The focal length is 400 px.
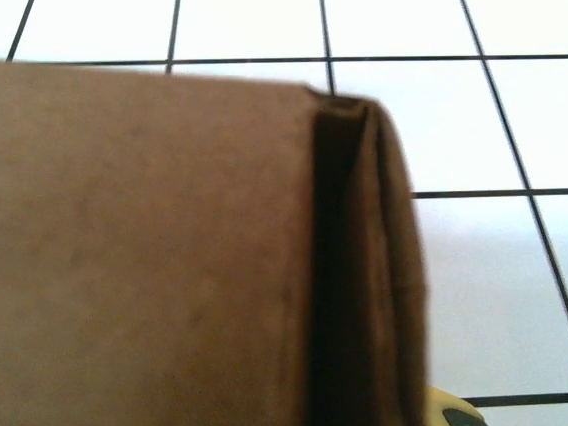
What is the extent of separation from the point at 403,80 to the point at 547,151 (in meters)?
0.092

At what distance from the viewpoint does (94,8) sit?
10.72 inches

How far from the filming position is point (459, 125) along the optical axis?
0.227 m

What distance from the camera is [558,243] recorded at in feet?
0.635

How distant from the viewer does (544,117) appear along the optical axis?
0.230 m

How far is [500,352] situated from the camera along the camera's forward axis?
17.0cm

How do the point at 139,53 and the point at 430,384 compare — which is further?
the point at 139,53

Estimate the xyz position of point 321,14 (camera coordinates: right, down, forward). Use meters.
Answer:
(0.026, -0.135, 0.270)

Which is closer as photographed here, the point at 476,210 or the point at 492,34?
the point at 476,210

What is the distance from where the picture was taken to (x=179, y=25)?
0.869 ft

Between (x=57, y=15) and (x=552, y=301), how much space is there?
34.0 centimetres

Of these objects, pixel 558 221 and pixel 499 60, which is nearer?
pixel 558 221

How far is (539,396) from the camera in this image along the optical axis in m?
0.162

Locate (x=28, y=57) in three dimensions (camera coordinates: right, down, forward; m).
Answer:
(-0.159, -0.097, 0.250)

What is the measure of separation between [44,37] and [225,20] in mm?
117

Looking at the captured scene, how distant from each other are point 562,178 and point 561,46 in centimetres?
10.7

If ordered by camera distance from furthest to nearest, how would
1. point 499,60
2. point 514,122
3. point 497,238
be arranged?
point 499,60, point 514,122, point 497,238

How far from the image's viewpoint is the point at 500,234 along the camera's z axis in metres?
0.196

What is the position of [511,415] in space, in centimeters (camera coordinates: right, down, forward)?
(9.5, 8.4, 15.8)

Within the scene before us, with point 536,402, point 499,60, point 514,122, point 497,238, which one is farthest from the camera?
point 499,60

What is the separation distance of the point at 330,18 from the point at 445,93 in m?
0.094

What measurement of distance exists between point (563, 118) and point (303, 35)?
16.7cm

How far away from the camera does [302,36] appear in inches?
10.25
